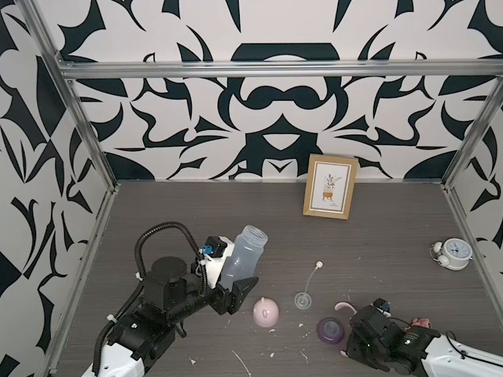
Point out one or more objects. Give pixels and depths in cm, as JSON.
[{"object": "wooden picture frame", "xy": [331, 180], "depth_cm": 109.1}, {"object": "white alarm clock", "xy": [455, 253], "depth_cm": 100.1}, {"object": "pink bottle cap dome", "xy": [265, 312], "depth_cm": 88.2}]
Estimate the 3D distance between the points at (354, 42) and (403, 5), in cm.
13.1
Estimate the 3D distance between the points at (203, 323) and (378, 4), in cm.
88.6
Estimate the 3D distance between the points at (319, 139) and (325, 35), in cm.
33.4
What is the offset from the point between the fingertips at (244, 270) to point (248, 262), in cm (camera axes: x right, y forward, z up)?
1.1, -4.8, 2.3
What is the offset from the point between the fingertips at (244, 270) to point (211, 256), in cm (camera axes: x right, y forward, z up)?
-5.2, -11.9, 4.2
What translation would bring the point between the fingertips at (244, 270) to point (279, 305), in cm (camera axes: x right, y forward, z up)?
8.1, 17.7, -11.6
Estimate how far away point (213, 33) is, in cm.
88.5
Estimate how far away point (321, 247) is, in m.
1.08
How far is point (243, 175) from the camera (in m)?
1.25
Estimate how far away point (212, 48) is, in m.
0.92
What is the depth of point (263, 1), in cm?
82.8
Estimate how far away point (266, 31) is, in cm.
88.4
